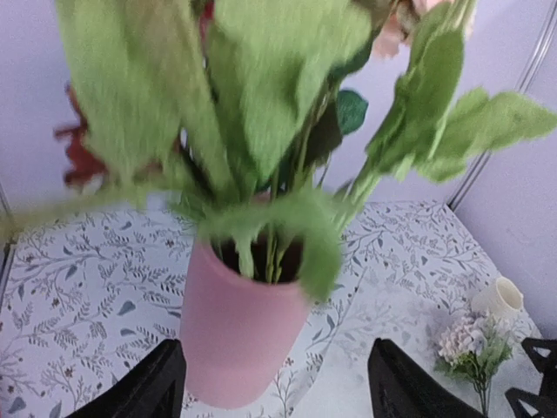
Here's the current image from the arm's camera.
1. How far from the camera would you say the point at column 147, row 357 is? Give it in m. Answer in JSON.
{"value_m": 0.076}
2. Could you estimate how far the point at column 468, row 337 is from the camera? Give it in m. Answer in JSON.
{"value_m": 0.376}
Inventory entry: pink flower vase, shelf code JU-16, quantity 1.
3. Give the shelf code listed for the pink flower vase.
JU-16
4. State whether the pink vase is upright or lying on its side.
upright
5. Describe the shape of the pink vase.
It is roughly cylindrical with an open top.
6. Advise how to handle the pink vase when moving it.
Grip its sides gently and keep it upright.
